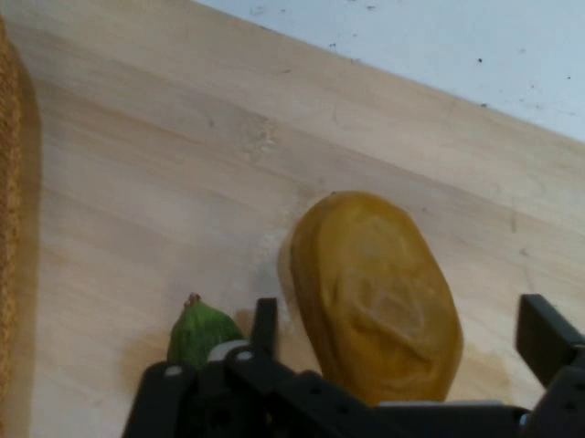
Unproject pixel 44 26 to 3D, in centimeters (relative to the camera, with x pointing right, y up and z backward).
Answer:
(-12.9, 10.0, -28.9)

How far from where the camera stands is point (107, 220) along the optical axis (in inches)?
10.10

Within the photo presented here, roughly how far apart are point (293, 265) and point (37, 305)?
4.60 inches

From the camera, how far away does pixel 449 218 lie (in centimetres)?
25.8

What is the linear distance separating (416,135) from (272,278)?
0.329 feet

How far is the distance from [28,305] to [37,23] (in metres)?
0.148

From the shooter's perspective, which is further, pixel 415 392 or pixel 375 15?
pixel 375 15

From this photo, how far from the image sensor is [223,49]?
28.7 cm

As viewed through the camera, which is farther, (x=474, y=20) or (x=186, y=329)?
(x=474, y=20)

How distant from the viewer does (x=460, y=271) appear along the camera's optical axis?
25.1 centimetres

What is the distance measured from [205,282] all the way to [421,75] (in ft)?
0.502

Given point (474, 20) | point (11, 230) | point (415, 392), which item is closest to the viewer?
point (415, 392)

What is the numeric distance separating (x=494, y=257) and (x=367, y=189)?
2.55 inches

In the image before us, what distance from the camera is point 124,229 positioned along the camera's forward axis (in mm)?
255

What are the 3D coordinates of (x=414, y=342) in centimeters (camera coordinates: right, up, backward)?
(4.0, -4.1, -18.4)

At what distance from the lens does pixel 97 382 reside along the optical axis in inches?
9.30

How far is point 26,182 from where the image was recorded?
0.261m

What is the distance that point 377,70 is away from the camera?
285mm

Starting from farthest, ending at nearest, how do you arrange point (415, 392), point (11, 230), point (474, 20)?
point (474, 20), point (11, 230), point (415, 392)

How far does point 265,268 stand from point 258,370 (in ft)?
0.414

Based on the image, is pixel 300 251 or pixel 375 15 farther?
pixel 375 15

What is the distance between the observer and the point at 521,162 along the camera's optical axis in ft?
0.879

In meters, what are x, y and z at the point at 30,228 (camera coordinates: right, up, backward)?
(-0.120, -0.005, -0.254)
